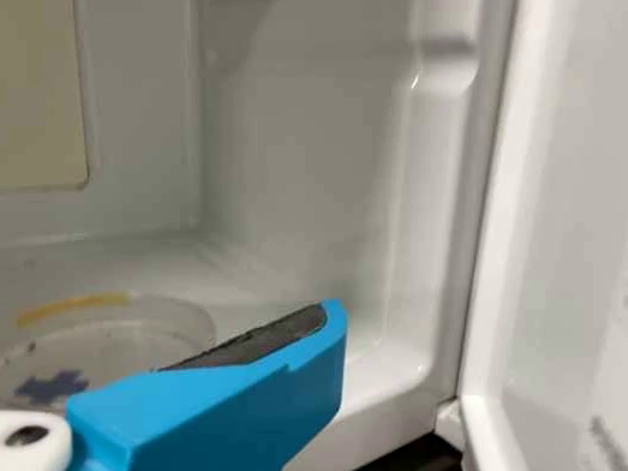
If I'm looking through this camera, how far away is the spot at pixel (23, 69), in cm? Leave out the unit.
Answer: 35.1
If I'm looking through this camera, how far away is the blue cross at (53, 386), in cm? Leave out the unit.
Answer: 22.6
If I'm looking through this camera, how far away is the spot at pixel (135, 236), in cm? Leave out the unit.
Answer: 41.2
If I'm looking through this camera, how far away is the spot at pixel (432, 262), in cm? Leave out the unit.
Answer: 22.9
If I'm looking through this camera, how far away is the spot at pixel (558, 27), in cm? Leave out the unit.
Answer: 17.9
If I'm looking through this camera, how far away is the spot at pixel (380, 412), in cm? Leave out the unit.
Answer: 22.7
